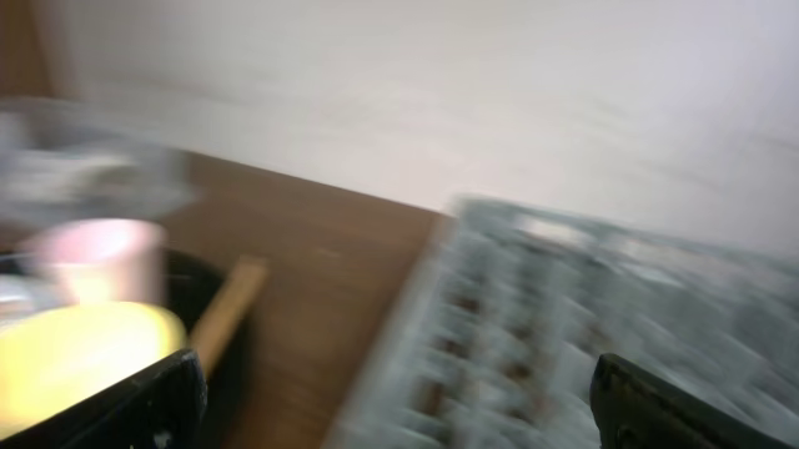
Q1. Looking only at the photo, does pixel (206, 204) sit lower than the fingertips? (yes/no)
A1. no

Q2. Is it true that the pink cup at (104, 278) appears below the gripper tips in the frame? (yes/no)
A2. no

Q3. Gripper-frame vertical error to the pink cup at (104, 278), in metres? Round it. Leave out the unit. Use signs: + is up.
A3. -0.09

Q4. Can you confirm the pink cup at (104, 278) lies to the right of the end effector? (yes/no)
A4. no

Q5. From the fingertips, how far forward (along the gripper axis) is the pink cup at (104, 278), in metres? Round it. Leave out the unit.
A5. 0.19

